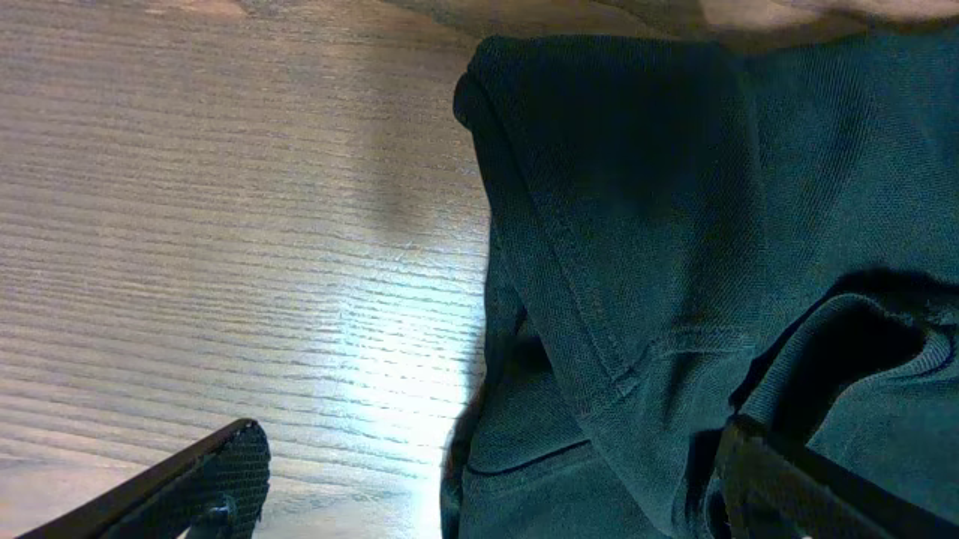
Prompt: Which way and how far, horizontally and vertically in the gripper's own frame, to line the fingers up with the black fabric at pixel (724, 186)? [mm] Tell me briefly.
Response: Move 73 mm to the right and 31 mm up.

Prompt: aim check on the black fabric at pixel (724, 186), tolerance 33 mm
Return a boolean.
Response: false

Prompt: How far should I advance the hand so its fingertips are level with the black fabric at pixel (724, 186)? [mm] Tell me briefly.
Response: Approx. 70 mm.

